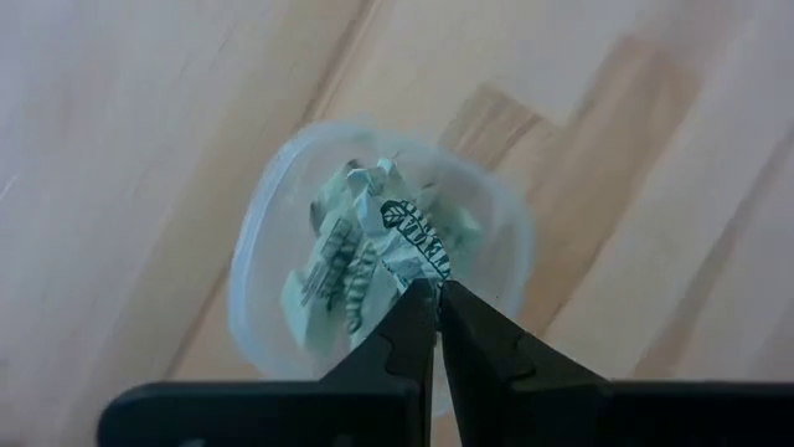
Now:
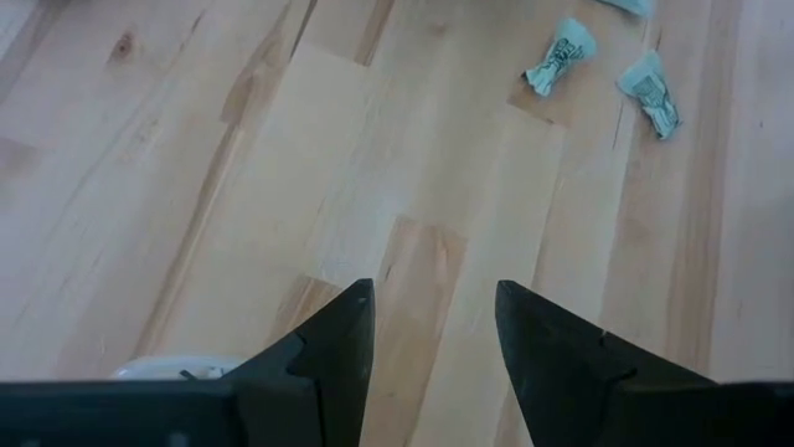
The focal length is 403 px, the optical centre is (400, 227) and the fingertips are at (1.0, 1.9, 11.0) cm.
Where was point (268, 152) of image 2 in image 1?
out of view
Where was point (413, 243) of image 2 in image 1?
[630, 76]
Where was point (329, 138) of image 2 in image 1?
out of view
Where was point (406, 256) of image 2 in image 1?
[617, 91]
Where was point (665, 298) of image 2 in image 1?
out of view
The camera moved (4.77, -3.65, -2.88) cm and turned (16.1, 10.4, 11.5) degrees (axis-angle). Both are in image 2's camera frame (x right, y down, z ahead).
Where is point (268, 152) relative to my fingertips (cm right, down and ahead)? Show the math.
In image 1: out of view, so can't triangulate
Depth: about 21.9 cm
Right of the camera = (x - centre x) * depth / focal length = (268 - 400) * 21.9 / 403 = -7.2 cm
Down from the camera = (y - centre y) * depth / focal length = (152 - 227) * 21.9 / 403 = -4.1 cm
Offset = (right, down, depth) - fingertips = (-7.2, -4.1, 21.9) - (1.0, 1.9, 11.0) = (-8.2, -6.0, 10.9) cm
Is that point where the fingertips would close? no
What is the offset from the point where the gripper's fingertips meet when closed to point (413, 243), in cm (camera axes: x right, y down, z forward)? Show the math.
In image 1: (630, 76)
Lens distortion: small
With the camera's turn undone = (630, 76) rotated by (-16.1, -10.4, -11.5) degrees = (511, 172)
Shift in x = 511 - 413 = 98 px
Pixels from centre = 511 - 400 = 111 px
Depth = (focal length * move right - pixels from centre * move ahead) / shift = (403 * 4.77 - 111 * (-2.88)) / 98 = (1922.31 - (-319.68)) / 98 = 2241.99 / 98 = 22.9 cm
Right of the camera = (x - centre x) * depth / focal length = (413 - 400) * 22.9 / 403 = 0.7 cm
Down from the camera = (y - centre y) * depth / focal length = (243 - 227) * 22.9 / 403 = 0.9 cm
Offset = (right, down, depth) - fingertips = (0.7, 0.9, 22.9) - (1.0, 1.9, 11.0) = (-0.3, -1.0, 11.9) cm
Is that point where the fingertips would close? no
